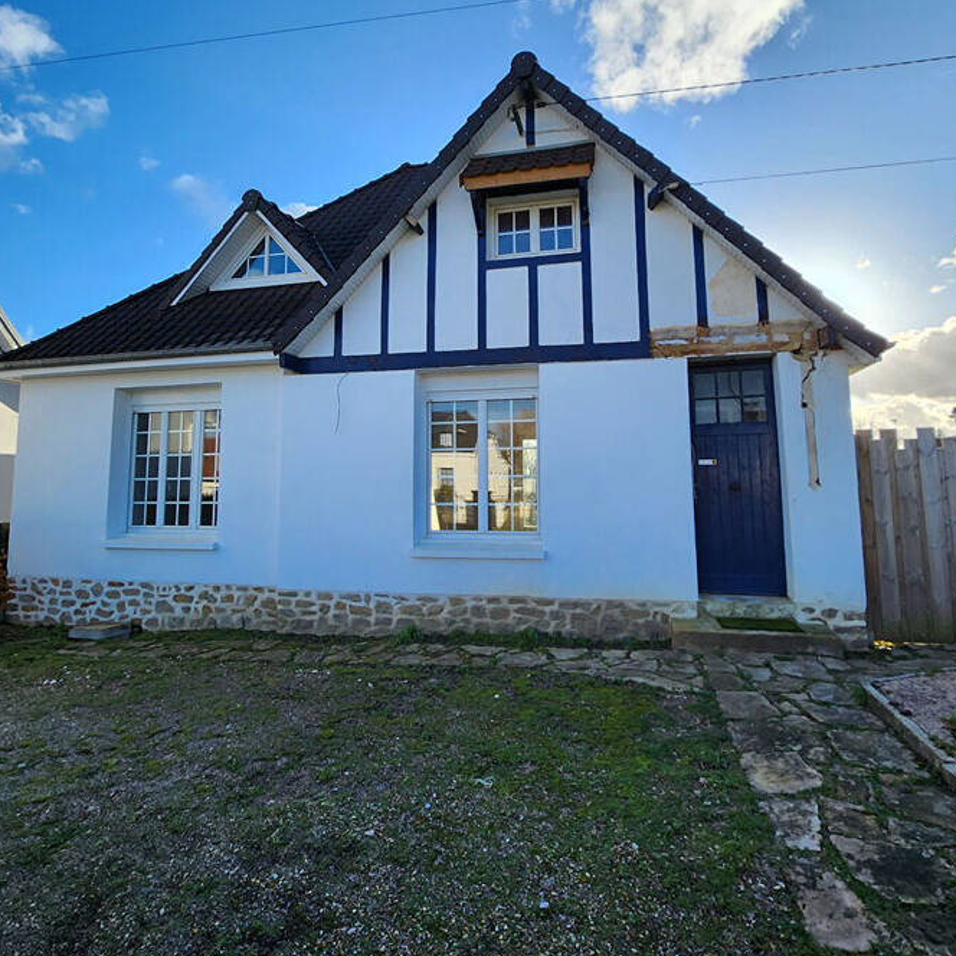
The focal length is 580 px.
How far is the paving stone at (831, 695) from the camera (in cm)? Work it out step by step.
Edge pixels: (808, 691), (851, 696)
Physical span ≈ 34.3 cm
Span in the image = √((851 - 808)² + (696 - 691)²) = 43 px
Distance = focal length · physical span / span in the image = 580 · 34.3 / 43 = 462.7 cm
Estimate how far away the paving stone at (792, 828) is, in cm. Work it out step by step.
Edge pixels: (763, 809), (818, 809)
Physical span ≈ 27.3 cm
Span in the image = 818 - 763 = 55 px
Distance = focal length · physical span / span in the image = 580 · 27.3 / 55 = 287.9 cm
